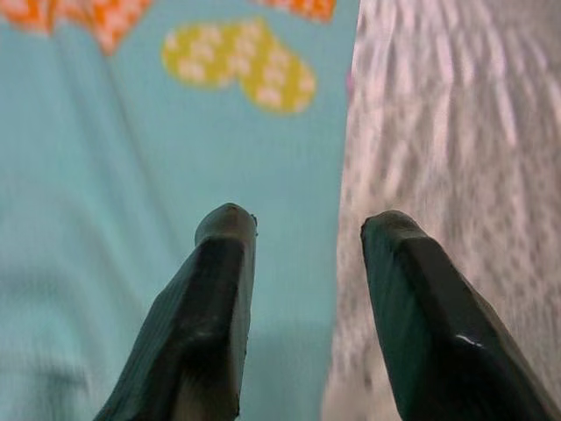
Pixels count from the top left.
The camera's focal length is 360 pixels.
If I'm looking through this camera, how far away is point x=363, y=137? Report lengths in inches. 11.8
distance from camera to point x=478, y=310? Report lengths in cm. 6.2
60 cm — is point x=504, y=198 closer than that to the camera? Yep.
